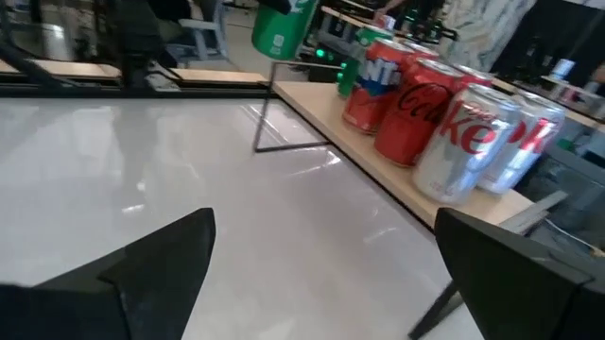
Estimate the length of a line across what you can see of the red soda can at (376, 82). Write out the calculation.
Actual size ~ 11.9 cm
Edge pixels: (360, 128), (392, 41)
Size in the image = sqrt((392 - 360)**2 + (128 - 41)**2) = 93 px
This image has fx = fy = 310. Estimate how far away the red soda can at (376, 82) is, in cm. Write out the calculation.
Distance from the camera = focal length * actual size / size in the image = 310 * 11.9 / 93 = 39.7 cm
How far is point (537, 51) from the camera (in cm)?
278.1
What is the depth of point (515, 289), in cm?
7.5
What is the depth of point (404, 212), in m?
0.573
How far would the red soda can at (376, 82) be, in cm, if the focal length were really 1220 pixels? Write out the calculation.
Distance from the camera = focal length * actual size / size in the image = 1220 * 11.9 / 93 = 156.1 cm
